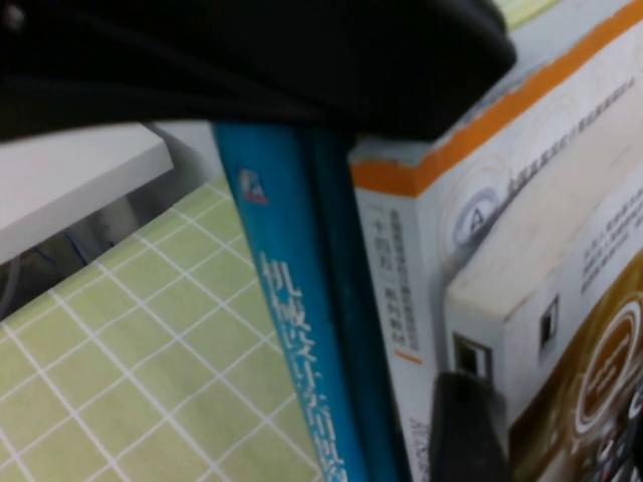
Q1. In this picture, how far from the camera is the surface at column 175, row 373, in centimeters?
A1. about 43.3 centimeters

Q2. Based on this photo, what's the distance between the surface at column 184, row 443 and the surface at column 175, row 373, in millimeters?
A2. about 58 millimeters

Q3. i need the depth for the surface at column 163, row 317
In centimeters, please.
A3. about 47.3 centimeters

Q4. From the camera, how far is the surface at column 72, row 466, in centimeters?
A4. about 38.5 centimeters

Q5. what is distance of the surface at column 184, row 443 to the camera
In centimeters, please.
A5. about 39.0 centimeters

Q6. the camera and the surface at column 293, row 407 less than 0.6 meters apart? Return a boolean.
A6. true

